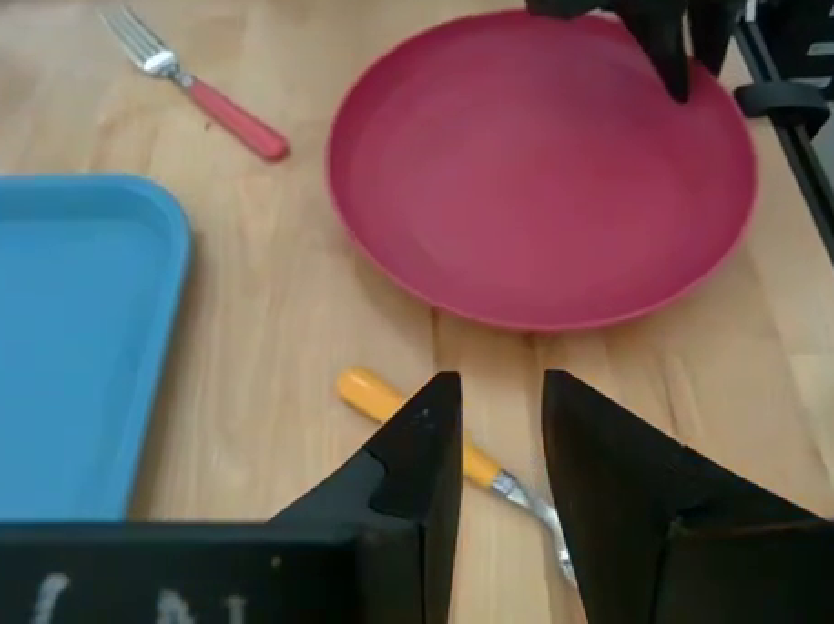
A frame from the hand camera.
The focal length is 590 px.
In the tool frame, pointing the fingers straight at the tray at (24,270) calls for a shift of 10.5 inches to the left and 1.8 inches down.
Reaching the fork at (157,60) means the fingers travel 9.0 inches to the left, 3.0 inches up and 14.7 inches forward.
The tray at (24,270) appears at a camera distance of 13.9 inches.
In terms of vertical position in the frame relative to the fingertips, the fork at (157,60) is further up.
